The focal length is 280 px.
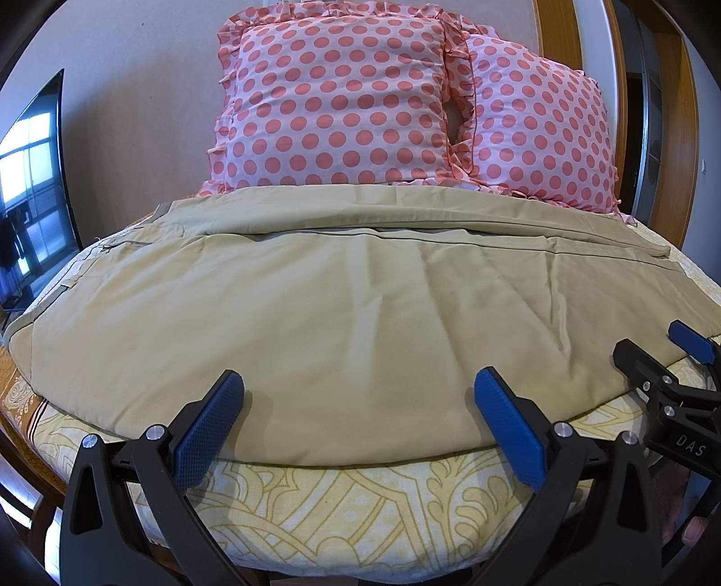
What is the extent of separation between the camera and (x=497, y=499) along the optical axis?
68mm

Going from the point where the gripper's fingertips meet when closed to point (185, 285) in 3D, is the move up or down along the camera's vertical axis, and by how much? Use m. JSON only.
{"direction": "up", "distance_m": 0.041}

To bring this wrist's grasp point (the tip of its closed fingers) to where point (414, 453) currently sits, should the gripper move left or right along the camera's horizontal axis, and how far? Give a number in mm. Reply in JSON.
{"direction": "right", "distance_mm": 20}

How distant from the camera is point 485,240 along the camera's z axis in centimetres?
24.3

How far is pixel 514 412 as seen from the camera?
0.242 feet

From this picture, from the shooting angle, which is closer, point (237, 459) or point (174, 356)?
point (237, 459)

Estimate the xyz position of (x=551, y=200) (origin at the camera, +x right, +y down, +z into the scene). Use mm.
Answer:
(373, -181, 425)

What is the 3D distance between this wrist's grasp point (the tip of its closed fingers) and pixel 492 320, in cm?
8.2

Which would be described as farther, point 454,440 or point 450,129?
point 450,129

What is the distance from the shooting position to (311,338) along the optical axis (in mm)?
141

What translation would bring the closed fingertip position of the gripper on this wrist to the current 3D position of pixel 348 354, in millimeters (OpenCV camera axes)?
(-5, -5, 1)

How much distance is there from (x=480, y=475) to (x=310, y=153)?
45.8 cm

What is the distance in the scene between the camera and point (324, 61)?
1.176ft

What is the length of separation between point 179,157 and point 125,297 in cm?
52.4

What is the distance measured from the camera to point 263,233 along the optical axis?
0.26 meters

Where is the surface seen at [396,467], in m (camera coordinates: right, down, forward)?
(0.013, 0.062, 0.084)

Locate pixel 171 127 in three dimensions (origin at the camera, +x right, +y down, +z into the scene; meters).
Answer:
(-0.449, -0.394, 0.456)

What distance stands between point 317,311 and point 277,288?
0.04 m

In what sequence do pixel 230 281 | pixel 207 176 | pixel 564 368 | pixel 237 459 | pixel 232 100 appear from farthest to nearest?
pixel 207 176 → pixel 232 100 → pixel 230 281 → pixel 564 368 → pixel 237 459

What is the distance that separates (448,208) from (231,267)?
26.4 centimetres

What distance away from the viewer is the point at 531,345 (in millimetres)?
129

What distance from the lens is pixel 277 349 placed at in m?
0.13

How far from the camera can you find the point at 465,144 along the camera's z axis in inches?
18.21

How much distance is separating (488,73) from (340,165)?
36.5 cm

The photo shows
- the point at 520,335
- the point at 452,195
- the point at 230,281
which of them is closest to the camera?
the point at 520,335

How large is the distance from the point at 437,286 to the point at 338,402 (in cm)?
10.4

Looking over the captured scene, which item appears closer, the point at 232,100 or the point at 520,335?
the point at 520,335
